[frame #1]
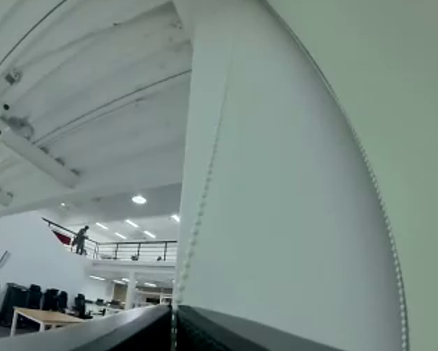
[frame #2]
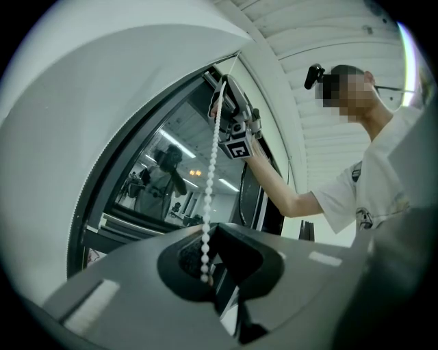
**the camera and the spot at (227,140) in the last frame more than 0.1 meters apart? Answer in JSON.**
{"value": true}

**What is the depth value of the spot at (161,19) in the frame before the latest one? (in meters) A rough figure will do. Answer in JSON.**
{"value_m": 1.0}

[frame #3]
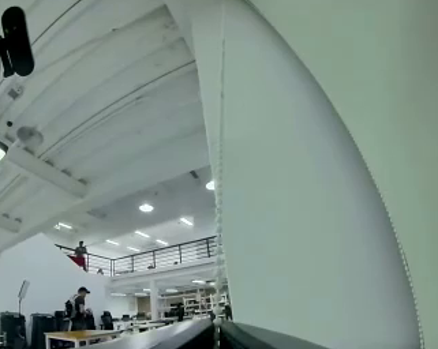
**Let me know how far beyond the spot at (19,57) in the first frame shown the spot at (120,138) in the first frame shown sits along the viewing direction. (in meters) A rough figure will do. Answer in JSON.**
{"value_m": 0.7}

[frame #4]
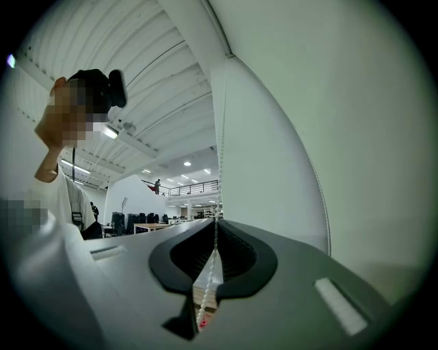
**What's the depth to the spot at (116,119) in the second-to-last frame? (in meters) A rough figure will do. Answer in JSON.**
{"value_m": 1.6}

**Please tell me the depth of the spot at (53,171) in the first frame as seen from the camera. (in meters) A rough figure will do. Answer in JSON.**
{"value_m": 1.8}

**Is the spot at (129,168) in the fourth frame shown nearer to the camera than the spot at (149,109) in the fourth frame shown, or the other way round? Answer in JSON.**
{"value": "spot at (149,109) in the fourth frame shown"}

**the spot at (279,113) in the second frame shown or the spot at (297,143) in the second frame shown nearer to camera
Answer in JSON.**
{"value": "spot at (279,113) in the second frame shown"}

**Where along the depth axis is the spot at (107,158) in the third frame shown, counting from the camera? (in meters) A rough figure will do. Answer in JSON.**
{"value_m": 2.0}

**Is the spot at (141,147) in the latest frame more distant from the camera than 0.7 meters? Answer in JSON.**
{"value": true}

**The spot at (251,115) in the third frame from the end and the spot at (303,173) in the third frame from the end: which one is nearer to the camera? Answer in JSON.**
{"value": "spot at (251,115) in the third frame from the end"}

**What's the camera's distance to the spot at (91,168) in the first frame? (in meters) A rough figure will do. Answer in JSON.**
{"value_m": 2.0}

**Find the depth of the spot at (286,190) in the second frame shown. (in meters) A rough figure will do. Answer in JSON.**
{"value_m": 0.3}

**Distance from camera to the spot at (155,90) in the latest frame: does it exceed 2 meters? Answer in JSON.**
{"value": false}

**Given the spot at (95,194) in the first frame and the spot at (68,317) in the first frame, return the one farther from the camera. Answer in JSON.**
{"value": "spot at (68,317) in the first frame"}

